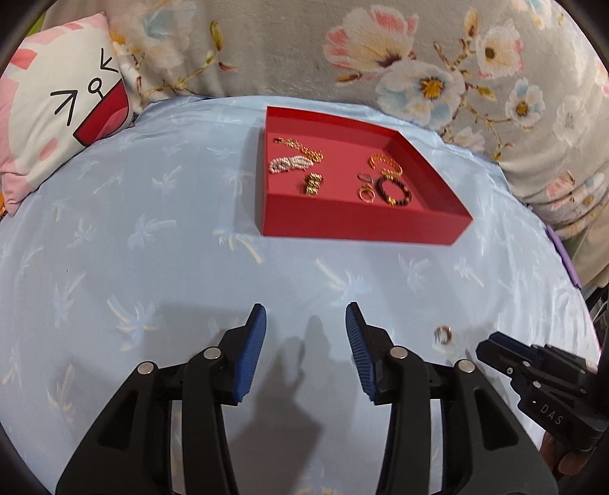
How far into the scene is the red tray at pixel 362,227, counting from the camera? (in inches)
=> Maybe 8.4 inches.
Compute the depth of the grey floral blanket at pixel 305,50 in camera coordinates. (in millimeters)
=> It's about 344 millimeters away.
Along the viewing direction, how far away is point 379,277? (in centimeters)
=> Maybe 20.5 centimeters.
